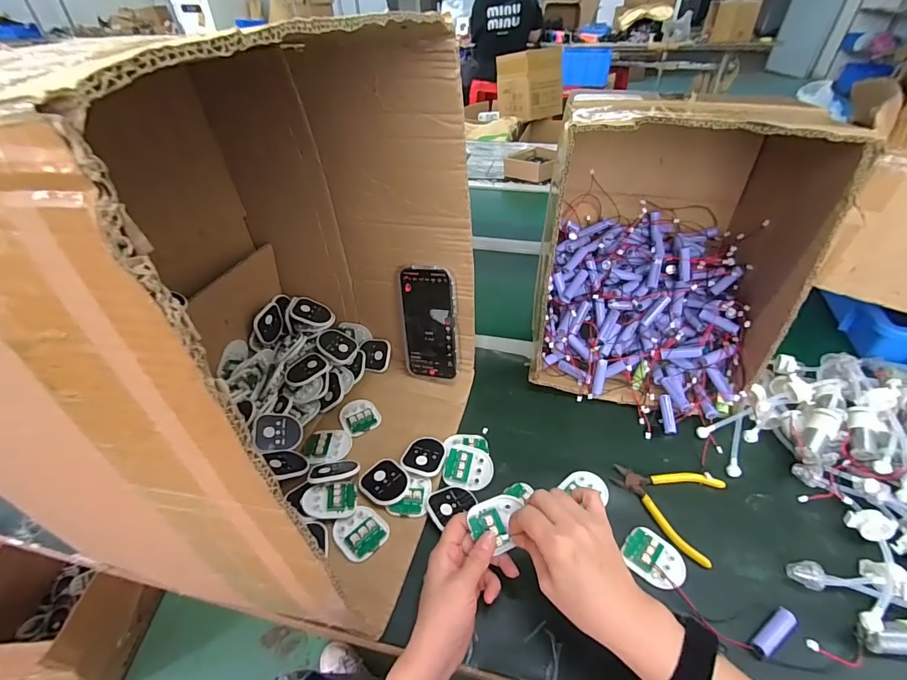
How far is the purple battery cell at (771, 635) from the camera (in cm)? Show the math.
Opposite edges: (791, 611), (756, 654)
True size across the line of sight ≈ 4.9 cm
Size in the image = √((791 - 756)² + (654 - 611)²) = 55 px
Focal length ≈ 420 px
Distance from the camera = focal length × true size / size in the image = 420 × 4.9 / 55 = 37.4 cm
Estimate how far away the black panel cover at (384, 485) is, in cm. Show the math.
Opposite edges: (401, 467), (369, 500)
True size across the line of sight ≈ 5.3 cm
Size in the image = √((401 - 369)² + (500 - 467)²) = 46 px
Distance from the camera = focal length × true size / size in the image = 420 × 5.3 / 46 = 48.4 cm
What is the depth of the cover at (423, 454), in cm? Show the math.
Opposite edges: (401, 457), (444, 457)
True size across the line of sight ≈ 5.3 cm
Size in the image = 444 - 401 = 43 px
Distance from the camera = focal length × true size / size in the image = 420 × 5.3 / 43 = 51.8 cm
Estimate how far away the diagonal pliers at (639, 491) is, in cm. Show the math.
Opposite edges: (614, 482), (724, 482)
True size across the line of sight ≈ 12.5 cm
Size in the image = 724 - 614 = 110 px
Distance from the camera = focal length × true size / size in the image = 420 × 12.5 / 110 = 47.7 cm
